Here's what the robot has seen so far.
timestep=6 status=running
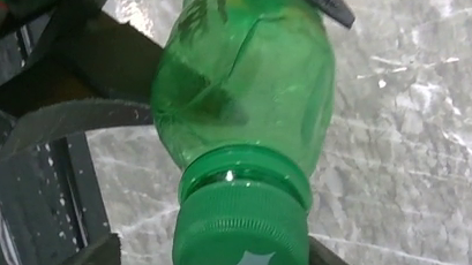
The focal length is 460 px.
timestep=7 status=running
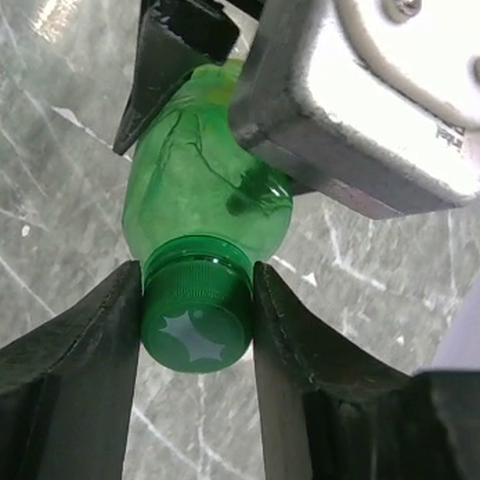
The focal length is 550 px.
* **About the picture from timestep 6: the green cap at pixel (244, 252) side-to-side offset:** 1.0 cm right
